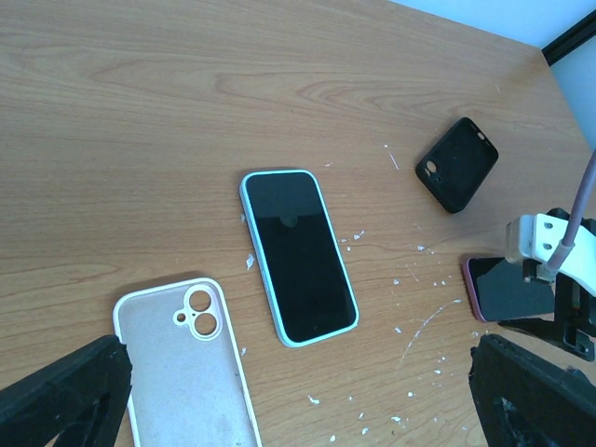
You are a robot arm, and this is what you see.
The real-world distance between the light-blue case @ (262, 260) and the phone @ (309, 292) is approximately 48 mm.
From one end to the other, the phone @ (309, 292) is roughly 151 mm.
